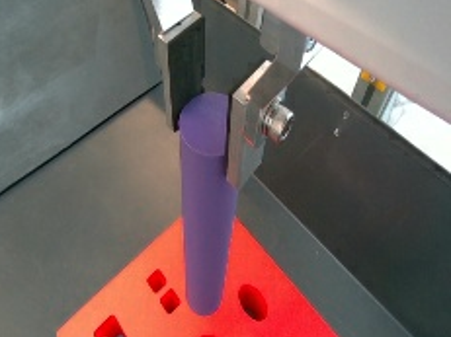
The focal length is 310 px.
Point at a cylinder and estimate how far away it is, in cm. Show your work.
Location: (204, 207)
Edges: (181, 205), (234, 203)
Size in the image = √((234 - 181)² + (205 - 203)²) = 53 px
Real size ≈ 3.0 cm
Depth = focal length × real size / size in the image = 310 × 3.0 / 53 = 17.5 cm
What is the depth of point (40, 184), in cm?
47.6
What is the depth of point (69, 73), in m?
0.509
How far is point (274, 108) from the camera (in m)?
0.118
